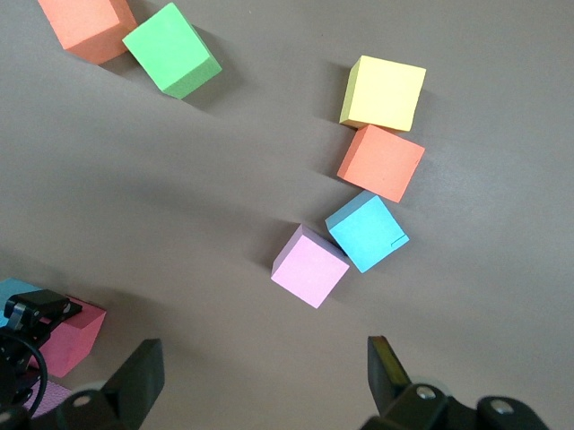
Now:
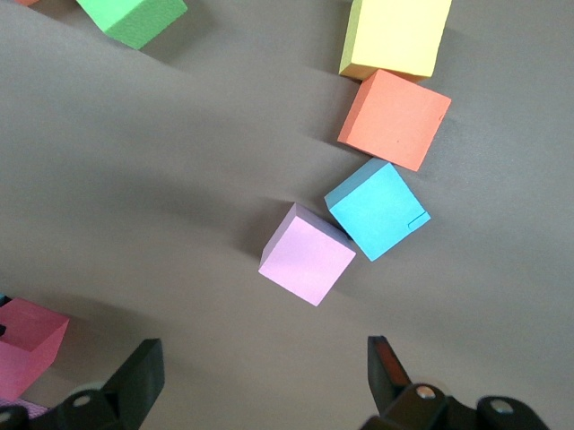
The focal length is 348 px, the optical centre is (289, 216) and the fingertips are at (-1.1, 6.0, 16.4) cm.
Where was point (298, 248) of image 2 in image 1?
[303, 260]
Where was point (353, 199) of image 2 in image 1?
[348, 222]
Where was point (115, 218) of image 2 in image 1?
[152, 230]
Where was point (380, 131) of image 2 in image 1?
[370, 170]
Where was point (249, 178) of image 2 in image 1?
[264, 203]
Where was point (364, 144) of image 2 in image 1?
[357, 180]
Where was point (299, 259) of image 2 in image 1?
[303, 269]
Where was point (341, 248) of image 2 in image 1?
[337, 262]
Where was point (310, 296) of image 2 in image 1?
[312, 300]
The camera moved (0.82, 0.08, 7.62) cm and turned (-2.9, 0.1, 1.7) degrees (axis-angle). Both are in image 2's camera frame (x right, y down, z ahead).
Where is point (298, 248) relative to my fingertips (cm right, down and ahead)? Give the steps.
In image 1: (303, 260)
Lens distortion: small
With the camera's turn undone = (303, 260) rotated by (2.9, -0.1, -1.7) degrees = (303, 242)
Parallax in y = 242 - 248 = -6 px, too small to triangulate
Depth ~ 28.8 cm
Right of the camera = (x - centre x) * depth / focal length = (298 - 289) * 28.8 / 348 = 0.7 cm
Down from the camera = (y - centre y) * depth / focal length = (248 - 216) * 28.8 / 348 = 2.6 cm
Offset = (right, down, depth) - fingertips = (0.7, 2.6, 28.8) - (-1.1, 6.0, 16.4) = (1.8, -3.4, 12.4) cm
Between the fingers? no
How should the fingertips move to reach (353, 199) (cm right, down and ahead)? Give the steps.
In image 1: (348, 222)
Lens distortion: small
With the camera's turn undone = (348, 222) rotated by (2.9, -0.1, -1.7) degrees = (347, 203)
Parallax in x = 347 - 353 = -6 px, too small to triangulate
Depth ~ 28.1 cm
Right of the camera = (x - centre x) * depth / focal length = (353 - 289) * 28.1 / 348 = 5.2 cm
Down from the camera = (y - centre y) * depth / focal length = (199 - 216) * 28.1 / 348 = -1.4 cm
Offset = (right, down, depth) - fingertips = (5.2, -1.4, 28.1) - (-1.1, 6.0, 16.4) = (6.3, -7.4, 11.7) cm
Between the fingers? no
